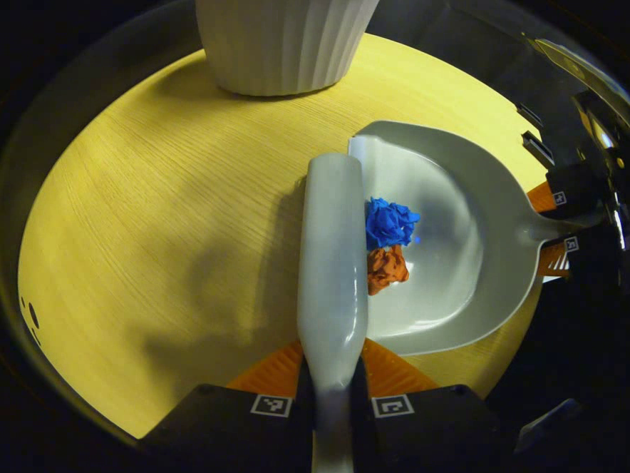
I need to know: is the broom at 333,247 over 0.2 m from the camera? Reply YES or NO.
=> NO.
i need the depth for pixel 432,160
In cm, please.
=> 19.9
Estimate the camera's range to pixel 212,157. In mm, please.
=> 196
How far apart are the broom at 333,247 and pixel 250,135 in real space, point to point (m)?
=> 0.167
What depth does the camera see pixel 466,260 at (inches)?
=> 7.3
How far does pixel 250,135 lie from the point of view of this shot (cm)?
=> 20.4
